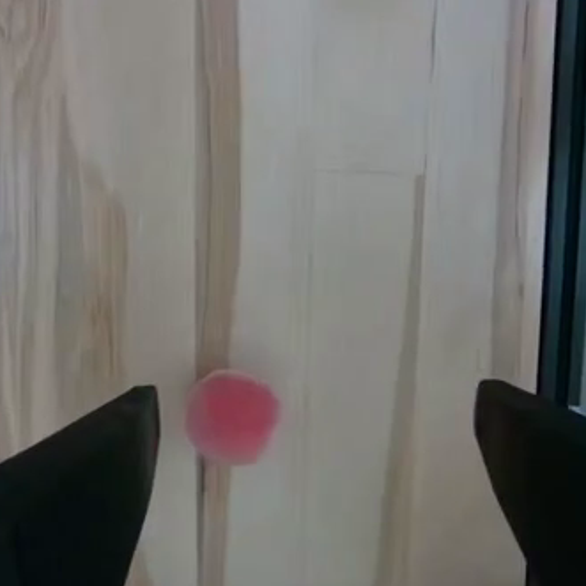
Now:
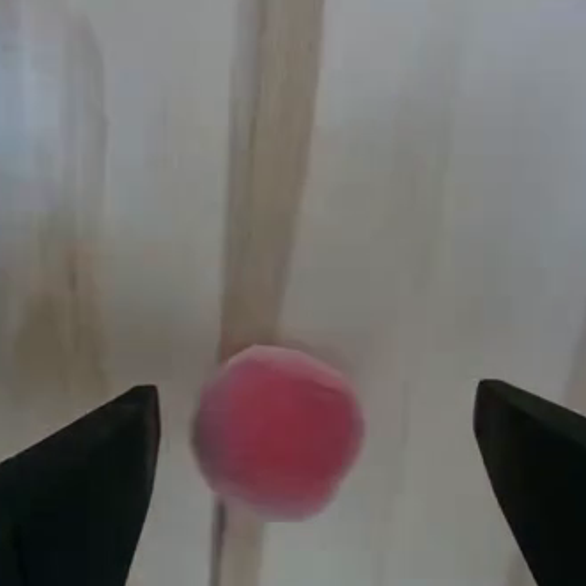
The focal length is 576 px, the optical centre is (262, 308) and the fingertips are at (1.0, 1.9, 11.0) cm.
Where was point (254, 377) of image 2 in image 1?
[218, 382]
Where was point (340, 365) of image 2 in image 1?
[266, 379]
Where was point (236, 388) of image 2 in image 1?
[209, 389]
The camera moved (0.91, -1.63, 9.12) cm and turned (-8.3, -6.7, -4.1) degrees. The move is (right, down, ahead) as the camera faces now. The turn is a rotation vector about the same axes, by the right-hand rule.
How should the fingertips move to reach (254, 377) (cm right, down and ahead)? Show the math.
In image 1: (218, 382)
Lens distortion: small
With the camera's turn undone = (218, 382) rotated by (8.3, 6.7, 4.1) degrees = (283, 297)
Parallax in y = 297 - 377 = -80 px
Pixels from centre = 297 - 308 = -11 px
Depth = (focal length * move down - pixels from centre * move ahead) / parallax = (576 * (-1.63) - (-11) * 9.12) / (-80) = (-938.88 - (-100.32)) / (-80) = -838.56 / (-80) = 10.5 cm
Right of the camera = (x - centre x) * depth / focal length = (254 - 262) * 10.5 / 576 = -0.1 cm
Down from the camera = (y - centre y) * depth / focal length = (377 - 308) * 10.5 / 576 = 1.3 cm
From the fingertips = (right, down, depth) - fingertips = (-0.1, 1.3, 10.5) - (1.0, 1.9, 11.0) = (-1.1, -0.6, -0.5) cm
Is that point where the fingertips would close? yes
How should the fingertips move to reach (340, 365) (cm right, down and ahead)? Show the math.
In image 1: (266, 379)
Lens distortion: small
With the camera's turn undone = (266, 379) rotated by (8.3, 6.7, 4.1) degrees = (331, 298)
Parallax in y = 298 - 365 = -67 px
Pixels from centre = 298 - 308 = -10 px
Depth = (focal length * move down - pixels from centre * move ahead) / parallax = (576 * (-1.63) - (-10) * 9.12) / (-67) = (-938.88 - (-91.2)) / (-67) = -847.68 / (-67) = 12.7 cm
Right of the camera = (x - centre x) * depth / focal length = (340 - 262) * 12.7 / 576 = 1.7 cm
Down from the camera = (y - centre y) * depth / focal length = (365 - 308) * 12.7 / 576 = 1.3 cm
From the fingertips = (right, down, depth) - fingertips = (1.7, 1.3, 12.7) - (1.0, 1.9, 11.0) = (0.7, -0.6, 1.7) cm
Is that point where the fingertips would close? no
